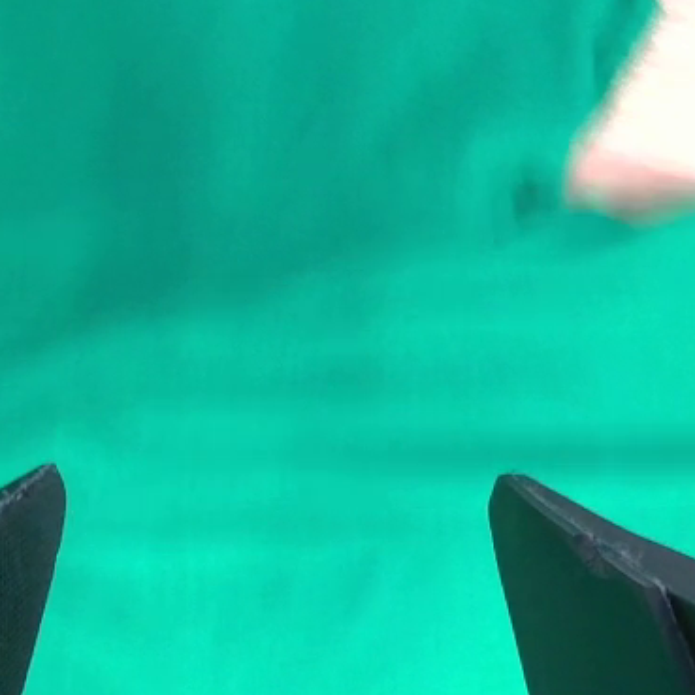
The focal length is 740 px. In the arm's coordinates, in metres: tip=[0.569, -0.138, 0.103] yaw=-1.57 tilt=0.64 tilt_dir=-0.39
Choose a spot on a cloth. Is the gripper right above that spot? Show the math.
Cloth: pixel (198, 225)
Spot straight below the gripper: (215, 383)
Gap right in the picture ~ -0.004 m
Gap up in the picture ~ 0.046 m
Picture right, in the arm's axes = (cos(yaw), sin(yaw)) = (cos(-1.57), sin(-1.57)) = (0.001, -1.000)
Picture up, in the arm's axes = (-sin(yaw), cos(yaw)) = (1.000, 0.001)
Move = gap right * picture right + gap up * picture up = -0.004 * (0.001, -1.000) + 0.046 * (1.000, 0.001) = (0.046, 0.004) m
Target = tip + move = (0.569, -0.138) + (0.046, 0.004) = (0.615, -0.134) m
Length of the move = sqrt(0.046**2 + 0.004**2) = 0.046 m
Lined up (within 0.02 m)? 0.046 >= 0.02, so no
